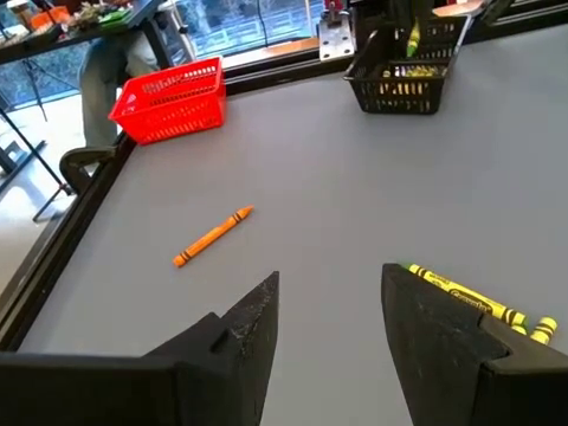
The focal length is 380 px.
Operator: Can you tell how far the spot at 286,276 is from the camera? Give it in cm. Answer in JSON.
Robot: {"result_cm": 31.0}
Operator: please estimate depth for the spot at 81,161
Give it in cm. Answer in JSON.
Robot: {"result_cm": 50.2}
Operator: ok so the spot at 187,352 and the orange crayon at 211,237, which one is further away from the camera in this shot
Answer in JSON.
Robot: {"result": "orange crayon at 211,237"}
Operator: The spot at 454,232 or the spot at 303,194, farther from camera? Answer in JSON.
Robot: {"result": "spot at 303,194"}
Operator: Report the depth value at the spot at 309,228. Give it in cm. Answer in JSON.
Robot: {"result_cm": 34.4}
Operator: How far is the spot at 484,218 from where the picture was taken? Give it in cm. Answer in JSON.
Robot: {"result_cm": 30.4}
